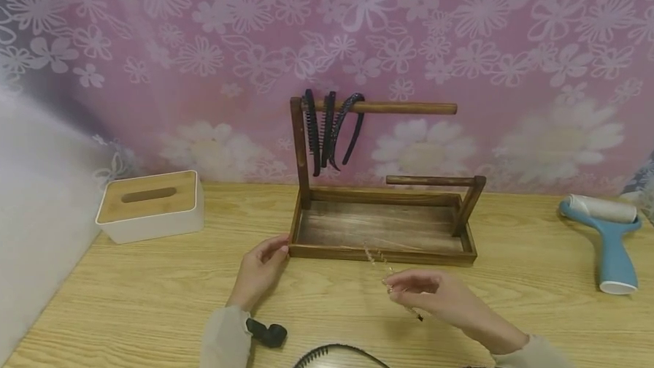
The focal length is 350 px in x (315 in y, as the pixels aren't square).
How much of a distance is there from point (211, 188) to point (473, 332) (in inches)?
22.18

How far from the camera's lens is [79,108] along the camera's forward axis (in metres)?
0.56

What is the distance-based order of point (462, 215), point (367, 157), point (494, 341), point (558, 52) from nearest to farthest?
point (494, 341), point (558, 52), point (462, 215), point (367, 157)

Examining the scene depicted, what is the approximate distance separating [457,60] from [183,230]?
0.53 m

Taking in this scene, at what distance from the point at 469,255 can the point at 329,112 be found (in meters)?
0.34

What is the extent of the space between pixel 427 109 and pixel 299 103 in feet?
0.58

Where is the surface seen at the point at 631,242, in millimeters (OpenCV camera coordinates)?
(525, 112, 593)

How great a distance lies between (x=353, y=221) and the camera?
63.8 cm

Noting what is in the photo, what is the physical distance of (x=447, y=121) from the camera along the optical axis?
580 millimetres

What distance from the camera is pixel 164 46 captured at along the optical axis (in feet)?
1.59

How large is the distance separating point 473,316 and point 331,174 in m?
0.40

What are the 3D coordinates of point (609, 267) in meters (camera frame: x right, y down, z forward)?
(0.423, 0.139, 0.514)

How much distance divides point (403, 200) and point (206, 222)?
36.9 centimetres

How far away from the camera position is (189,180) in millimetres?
648

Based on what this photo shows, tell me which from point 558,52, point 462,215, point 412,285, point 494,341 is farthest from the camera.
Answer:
point 462,215

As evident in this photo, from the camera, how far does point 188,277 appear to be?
0.56 meters

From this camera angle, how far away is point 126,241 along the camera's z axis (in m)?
0.62

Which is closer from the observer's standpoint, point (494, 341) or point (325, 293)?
point (494, 341)

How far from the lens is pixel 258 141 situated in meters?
0.65

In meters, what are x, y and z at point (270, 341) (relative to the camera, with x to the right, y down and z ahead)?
(-0.075, 0.231, 0.454)

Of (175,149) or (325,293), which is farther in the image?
(175,149)

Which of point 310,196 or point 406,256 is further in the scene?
point 310,196

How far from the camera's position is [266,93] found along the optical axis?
0.57 metres
